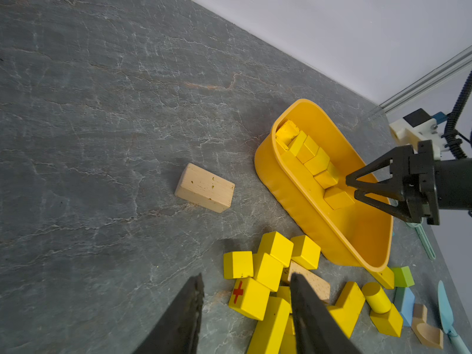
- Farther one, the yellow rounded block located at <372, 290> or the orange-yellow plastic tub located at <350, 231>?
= orange-yellow plastic tub
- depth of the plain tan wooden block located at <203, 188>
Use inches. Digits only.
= 8.6
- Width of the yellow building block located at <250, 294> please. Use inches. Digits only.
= 1.5
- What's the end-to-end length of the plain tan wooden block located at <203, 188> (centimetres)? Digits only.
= 6.0
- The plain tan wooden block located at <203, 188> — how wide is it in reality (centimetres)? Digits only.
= 3.7
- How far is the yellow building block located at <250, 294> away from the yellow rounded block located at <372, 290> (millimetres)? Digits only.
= 230
